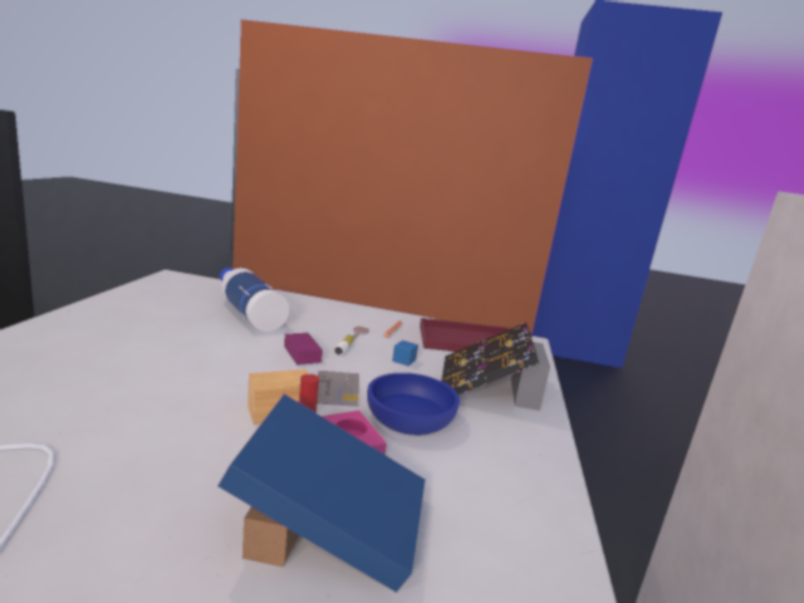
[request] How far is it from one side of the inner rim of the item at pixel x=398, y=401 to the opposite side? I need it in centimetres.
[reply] 9.6cm.
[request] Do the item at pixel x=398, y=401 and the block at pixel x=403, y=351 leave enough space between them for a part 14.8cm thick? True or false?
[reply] False.
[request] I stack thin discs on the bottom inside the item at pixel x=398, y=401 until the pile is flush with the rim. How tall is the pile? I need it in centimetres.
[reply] 2.4cm.
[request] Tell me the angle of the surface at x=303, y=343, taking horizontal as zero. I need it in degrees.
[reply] 0°.
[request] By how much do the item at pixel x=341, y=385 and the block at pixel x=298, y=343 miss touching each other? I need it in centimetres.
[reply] 2.2cm.
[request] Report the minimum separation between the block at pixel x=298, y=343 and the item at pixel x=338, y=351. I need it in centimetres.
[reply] 2.6cm.
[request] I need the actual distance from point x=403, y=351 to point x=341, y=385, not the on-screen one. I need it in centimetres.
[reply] 11.5cm.
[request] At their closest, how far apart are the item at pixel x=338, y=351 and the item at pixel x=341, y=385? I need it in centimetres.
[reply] 5.2cm.
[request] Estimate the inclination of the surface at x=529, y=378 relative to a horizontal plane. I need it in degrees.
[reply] 90°.
